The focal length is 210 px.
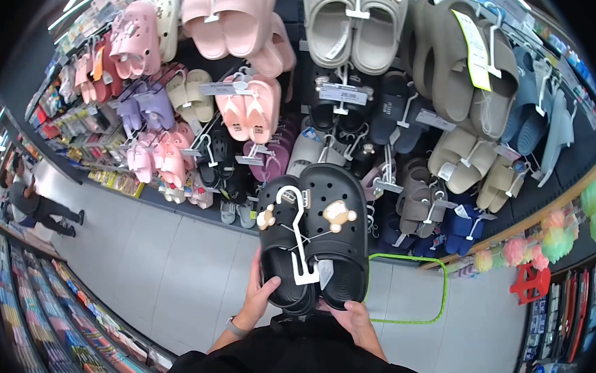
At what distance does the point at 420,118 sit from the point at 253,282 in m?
0.510

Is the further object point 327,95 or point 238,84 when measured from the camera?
point 238,84

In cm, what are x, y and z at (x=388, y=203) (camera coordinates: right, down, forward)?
(48.4, 8.2, 104.3)

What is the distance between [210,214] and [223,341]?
128.1cm

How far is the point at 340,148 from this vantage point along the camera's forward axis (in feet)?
2.915

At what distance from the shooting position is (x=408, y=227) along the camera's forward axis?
0.871 meters

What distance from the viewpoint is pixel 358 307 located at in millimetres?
333

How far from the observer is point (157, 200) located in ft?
5.405

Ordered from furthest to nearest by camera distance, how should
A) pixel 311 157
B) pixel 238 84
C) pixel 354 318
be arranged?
pixel 311 157 > pixel 238 84 > pixel 354 318

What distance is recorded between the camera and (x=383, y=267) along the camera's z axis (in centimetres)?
146.1

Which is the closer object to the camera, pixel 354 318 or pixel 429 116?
pixel 354 318

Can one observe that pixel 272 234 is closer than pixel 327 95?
Yes

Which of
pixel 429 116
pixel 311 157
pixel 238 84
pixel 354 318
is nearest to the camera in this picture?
pixel 354 318

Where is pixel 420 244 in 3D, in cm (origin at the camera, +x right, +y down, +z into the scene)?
(77.2, 34.6, 111.8)

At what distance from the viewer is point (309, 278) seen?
31.5 cm

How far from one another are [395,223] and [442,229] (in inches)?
10.69

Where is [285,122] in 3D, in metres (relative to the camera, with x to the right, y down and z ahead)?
(-0.058, -0.311, 0.976)

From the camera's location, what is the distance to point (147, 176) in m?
0.990

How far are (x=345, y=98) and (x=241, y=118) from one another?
14.86 inches

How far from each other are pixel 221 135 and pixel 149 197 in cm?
137.6

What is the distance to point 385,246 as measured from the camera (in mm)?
1212

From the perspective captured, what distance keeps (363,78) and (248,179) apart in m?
1.001

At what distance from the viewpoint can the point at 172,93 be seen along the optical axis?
71.3 cm
